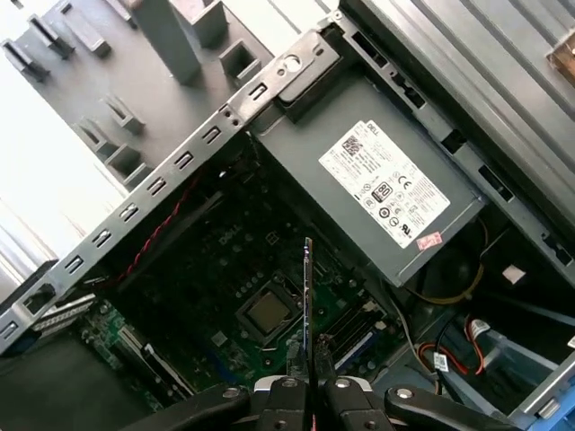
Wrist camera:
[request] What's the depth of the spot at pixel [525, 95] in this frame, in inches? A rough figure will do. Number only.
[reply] 15
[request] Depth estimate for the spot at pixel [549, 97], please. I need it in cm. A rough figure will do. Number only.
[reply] 38
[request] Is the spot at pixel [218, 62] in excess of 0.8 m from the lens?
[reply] no
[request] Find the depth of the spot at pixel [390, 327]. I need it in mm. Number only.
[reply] 362
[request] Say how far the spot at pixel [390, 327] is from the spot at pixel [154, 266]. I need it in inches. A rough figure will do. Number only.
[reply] 10
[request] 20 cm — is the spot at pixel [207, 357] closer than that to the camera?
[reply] no
